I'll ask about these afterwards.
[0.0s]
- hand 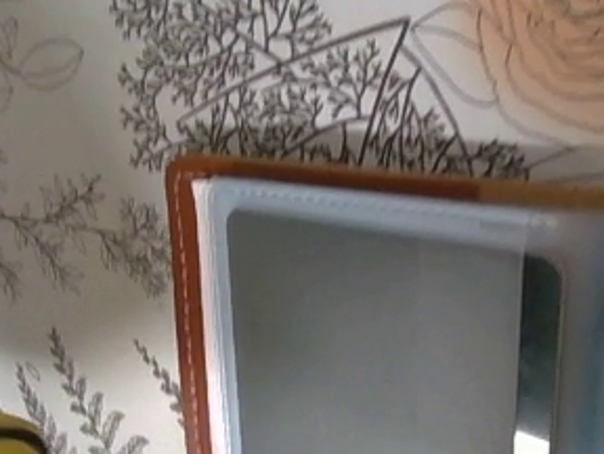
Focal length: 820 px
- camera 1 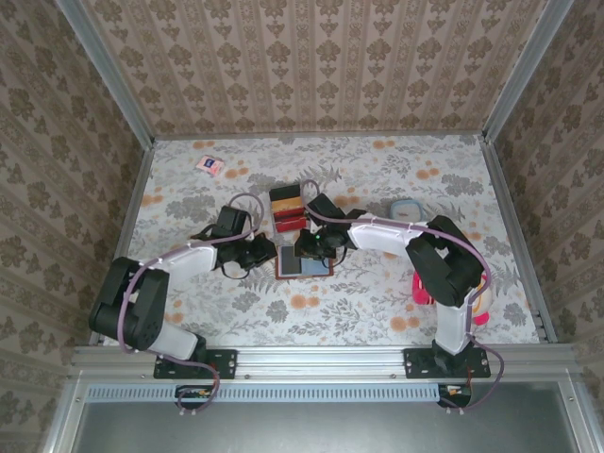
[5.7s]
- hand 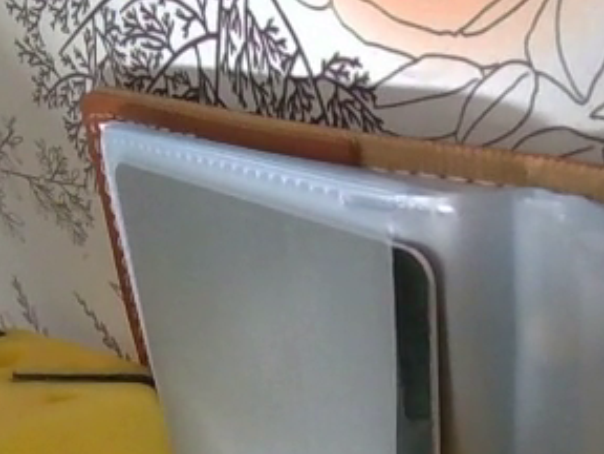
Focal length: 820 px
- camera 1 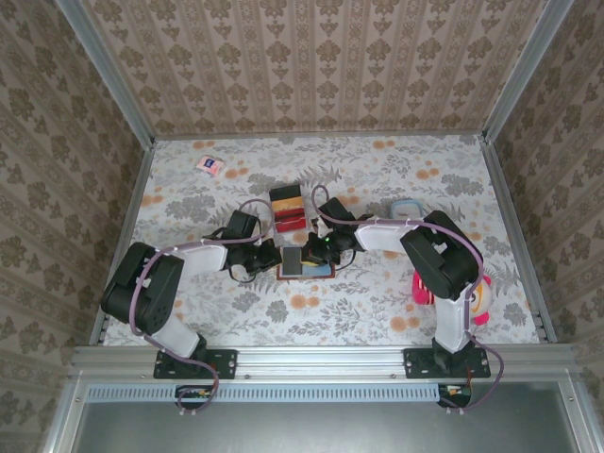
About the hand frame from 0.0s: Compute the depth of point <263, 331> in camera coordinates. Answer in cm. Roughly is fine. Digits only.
13

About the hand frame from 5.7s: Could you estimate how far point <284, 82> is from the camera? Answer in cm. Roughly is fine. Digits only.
10

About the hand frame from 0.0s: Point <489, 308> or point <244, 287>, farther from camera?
point <244, 287>

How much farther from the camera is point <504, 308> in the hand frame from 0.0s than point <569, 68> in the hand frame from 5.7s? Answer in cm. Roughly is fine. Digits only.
3

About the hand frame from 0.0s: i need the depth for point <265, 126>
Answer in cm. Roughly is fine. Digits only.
13

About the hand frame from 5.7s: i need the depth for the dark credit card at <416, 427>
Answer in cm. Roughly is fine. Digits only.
8

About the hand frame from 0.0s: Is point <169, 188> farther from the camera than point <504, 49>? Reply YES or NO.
YES

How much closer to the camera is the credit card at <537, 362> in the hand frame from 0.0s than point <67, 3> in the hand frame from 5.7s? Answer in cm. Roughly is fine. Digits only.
3

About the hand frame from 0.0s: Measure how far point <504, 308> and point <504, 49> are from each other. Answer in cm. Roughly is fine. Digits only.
3

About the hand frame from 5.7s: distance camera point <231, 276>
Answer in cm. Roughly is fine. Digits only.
10

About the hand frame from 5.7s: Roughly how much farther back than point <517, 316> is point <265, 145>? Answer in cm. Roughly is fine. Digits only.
3

